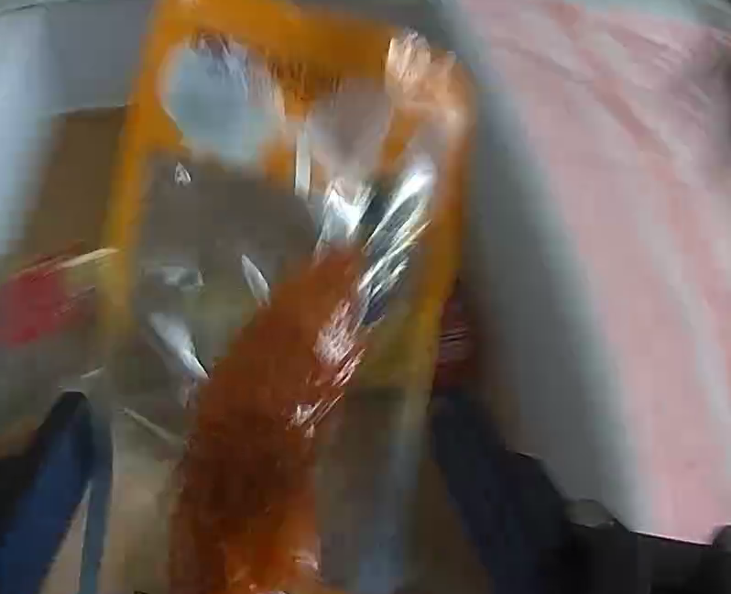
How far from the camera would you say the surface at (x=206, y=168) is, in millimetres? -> Around 120 mm.
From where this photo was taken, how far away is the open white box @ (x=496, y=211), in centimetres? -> Around 29.8 cm.
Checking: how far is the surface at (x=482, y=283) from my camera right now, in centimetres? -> Around 31.2 cm.
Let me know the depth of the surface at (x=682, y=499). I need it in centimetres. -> Around 27.1 cm.
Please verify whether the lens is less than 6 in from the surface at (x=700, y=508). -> Nope.
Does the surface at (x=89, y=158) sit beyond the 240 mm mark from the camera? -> Yep.
